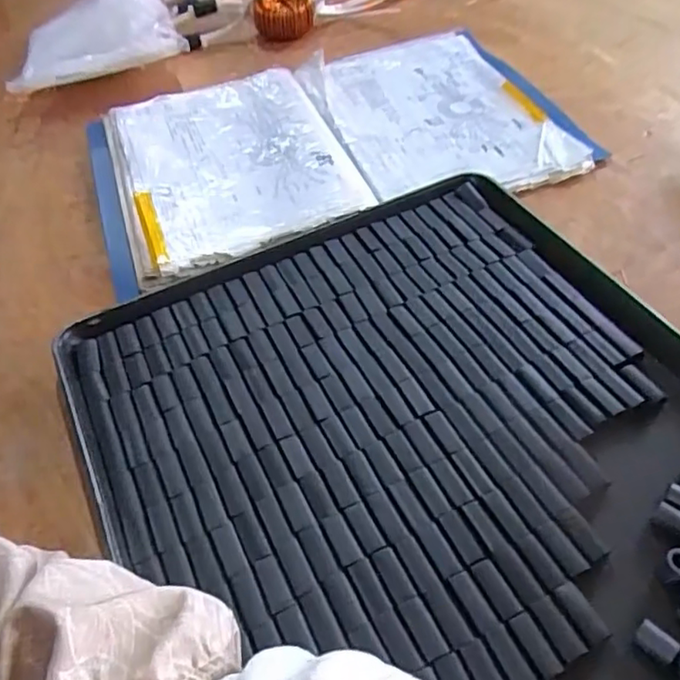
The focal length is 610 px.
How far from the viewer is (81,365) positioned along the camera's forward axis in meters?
0.455

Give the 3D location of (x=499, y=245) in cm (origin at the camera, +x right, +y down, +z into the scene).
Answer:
(13.2, -7.8, 50.7)

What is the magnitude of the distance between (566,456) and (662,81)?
51.8cm

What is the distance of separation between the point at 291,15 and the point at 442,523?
2.319 ft

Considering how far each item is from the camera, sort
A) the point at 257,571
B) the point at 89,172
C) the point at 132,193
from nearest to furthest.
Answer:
1. the point at 257,571
2. the point at 132,193
3. the point at 89,172

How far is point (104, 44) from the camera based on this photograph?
30.18 inches

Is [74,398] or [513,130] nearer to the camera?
[74,398]

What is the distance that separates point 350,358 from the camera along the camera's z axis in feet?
1.451

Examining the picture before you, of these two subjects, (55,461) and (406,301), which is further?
(406,301)

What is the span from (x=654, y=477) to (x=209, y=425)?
28.3 cm

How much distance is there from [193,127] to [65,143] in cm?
15.1

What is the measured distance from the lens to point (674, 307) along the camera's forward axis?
47.3 centimetres

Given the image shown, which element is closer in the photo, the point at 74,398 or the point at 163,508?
the point at 163,508

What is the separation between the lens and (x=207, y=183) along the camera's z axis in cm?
59.7

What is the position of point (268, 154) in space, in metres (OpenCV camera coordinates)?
(-0.072, -0.186, 0.615)

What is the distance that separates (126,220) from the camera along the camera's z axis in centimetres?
56.5

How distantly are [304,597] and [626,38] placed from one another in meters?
0.742

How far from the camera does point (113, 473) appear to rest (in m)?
0.393

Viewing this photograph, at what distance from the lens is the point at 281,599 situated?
336 mm

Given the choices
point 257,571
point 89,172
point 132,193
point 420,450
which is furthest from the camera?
point 89,172

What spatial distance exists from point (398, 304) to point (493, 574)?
0.208 metres

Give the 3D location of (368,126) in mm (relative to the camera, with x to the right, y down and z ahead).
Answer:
(30, -224, 644)

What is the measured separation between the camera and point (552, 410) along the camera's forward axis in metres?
0.403
